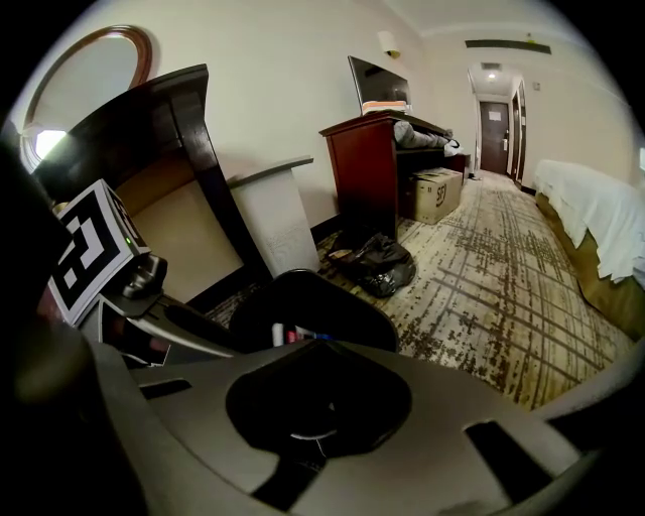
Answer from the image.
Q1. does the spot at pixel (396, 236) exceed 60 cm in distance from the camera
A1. yes

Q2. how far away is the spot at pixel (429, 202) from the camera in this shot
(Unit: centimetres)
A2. ~86.4 cm

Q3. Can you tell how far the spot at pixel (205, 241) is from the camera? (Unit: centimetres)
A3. ~63.2 cm

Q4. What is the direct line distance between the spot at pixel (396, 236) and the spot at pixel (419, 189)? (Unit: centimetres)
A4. ~40.9 cm

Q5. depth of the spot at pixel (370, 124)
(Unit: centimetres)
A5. ~53.8 cm

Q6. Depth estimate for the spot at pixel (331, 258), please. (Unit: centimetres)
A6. ~76.9 cm

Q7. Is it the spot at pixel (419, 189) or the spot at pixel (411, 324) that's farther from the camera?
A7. the spot at pixel (419, 189)

